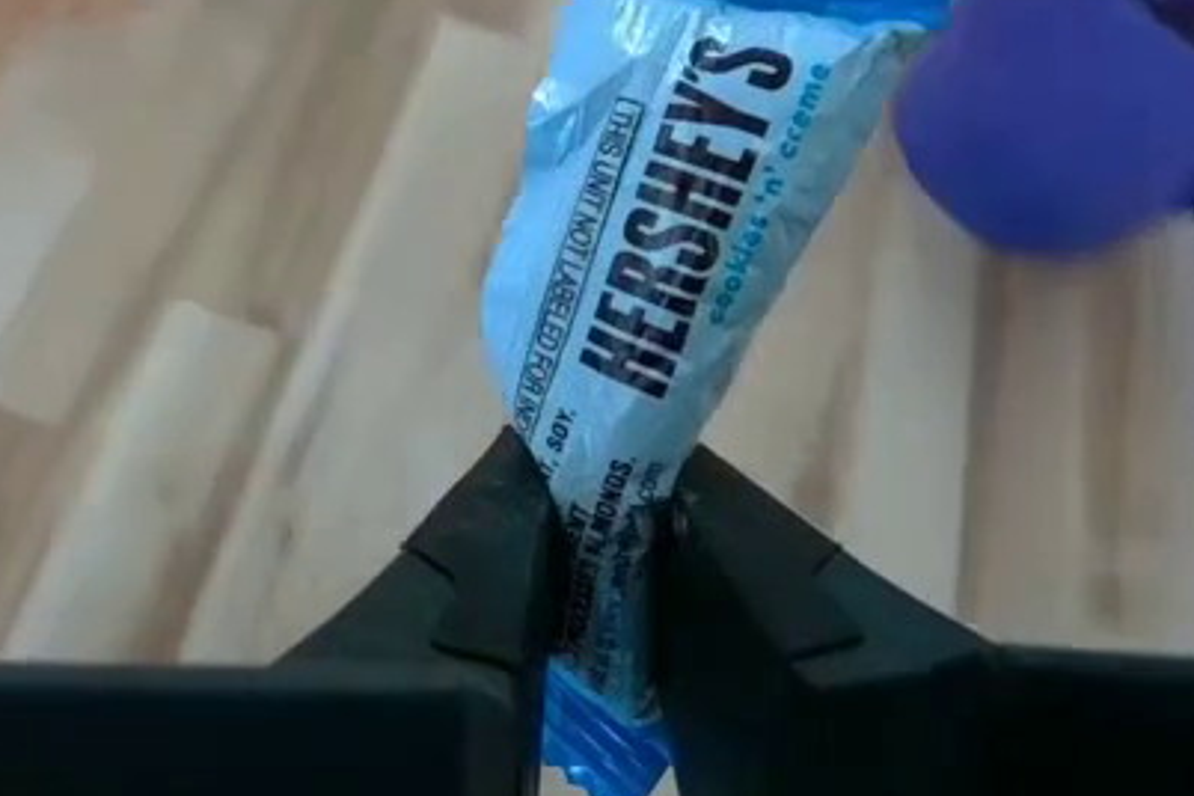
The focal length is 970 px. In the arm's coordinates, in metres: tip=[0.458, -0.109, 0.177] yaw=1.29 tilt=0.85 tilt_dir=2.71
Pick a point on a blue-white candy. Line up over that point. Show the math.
Blue-white candy: at (678, 248)
Where the gripper would land: (597, 478)
Error right in the image ≈ -0.002 m
Error up in the image ≈ 0.009 m
Image right, in the arm's axes = (cos(yaw), sin(yaw)) = (cos(1.29), sin(1.29)) = (0.277, 0.961)
Image up, in the arm's axes = (-sin(yaw), cos(yaw)) = (-0.961, 0.277)
Move = error right * image right + error up * image up = -0.002 * (0.277, 0.961) + 0.009 * (-0.961, 0.277) = (-0.009, 0.001) m
Goal = tip + move = (0.458, -0.109) + (-0.009, 0.001) = (0.449, -0.108) m
Length of the move = sqrt((-0.009)^2 + 0.001^2) = 0.009 m
Lined up to begin with (within 0.02 m)? 0.009 < 0.02, so yes
